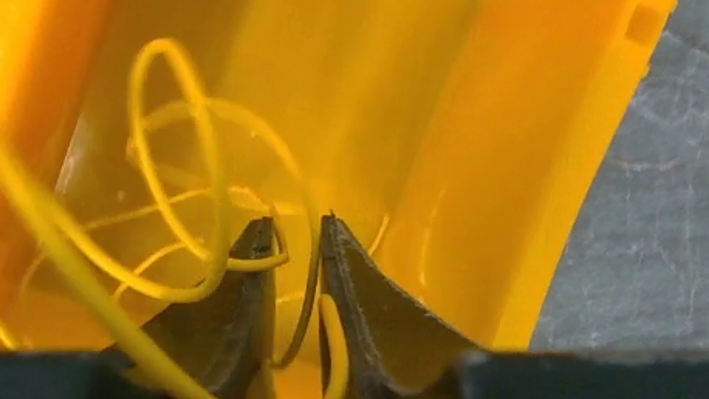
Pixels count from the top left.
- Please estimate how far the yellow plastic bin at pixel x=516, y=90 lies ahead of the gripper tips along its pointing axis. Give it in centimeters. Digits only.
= 2.9
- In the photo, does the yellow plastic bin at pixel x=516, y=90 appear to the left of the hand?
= No
